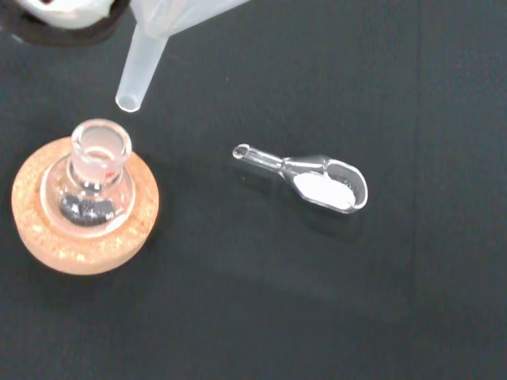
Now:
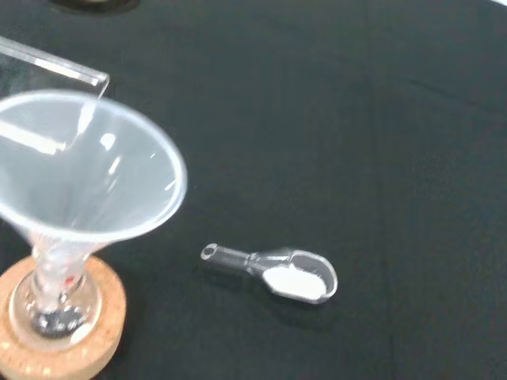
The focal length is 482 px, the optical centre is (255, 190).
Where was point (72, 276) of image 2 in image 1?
[111, 168]
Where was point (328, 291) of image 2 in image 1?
[357, 202]
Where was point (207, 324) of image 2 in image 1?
[235, 224]
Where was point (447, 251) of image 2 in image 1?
[480, 171]
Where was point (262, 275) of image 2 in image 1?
[293, 180]
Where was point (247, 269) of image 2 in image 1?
[278, 173]
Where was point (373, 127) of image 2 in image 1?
[422, 29]
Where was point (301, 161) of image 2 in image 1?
[342, 60]
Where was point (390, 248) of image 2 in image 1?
[423, 164]
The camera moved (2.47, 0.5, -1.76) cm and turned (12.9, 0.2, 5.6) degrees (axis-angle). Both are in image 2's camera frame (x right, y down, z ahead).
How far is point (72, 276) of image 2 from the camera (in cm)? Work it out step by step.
Same point in image 1: (111, 168)
Lens distortion: small
Corrected for the turn = (111, 168) rotated by (-12.9, -0.2, -5.6) degrees = (110, 292)
Parallax in x = 110 − 72 = 38 px
Pixels from centre = 110 − 255 = -145 px
Depth = (focal length × move right − pixels from centre × move ahead) ÷ parallax = (482 × 2.47 − (-145) × (-1.76)) ÷ 38 = (1190.54 − 255.2) ÷ 38 = 935.34 ÷ 38 = 24.6 cm
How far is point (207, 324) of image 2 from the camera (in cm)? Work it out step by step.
Same point in image 1: (235, 224)
Lens distortion: small
Corrected for the turn = (235, 224) rotated by (-12.9, -0.2, -5.6) degrees = (241, 339)
Parallax in x = 241 − 207 = 34 px
Pixels from centre = 241 − 255 = -14 px
Depth = (focal length × move right − pixels from centre × move ahead) ÷ parallax = (482 × 2.47 − (-14) × (-1.76)) ÷ 34 = (1190.54 − 24.64) ÷ 34 = 1165.9 ÷ 34 = 34.3 cm
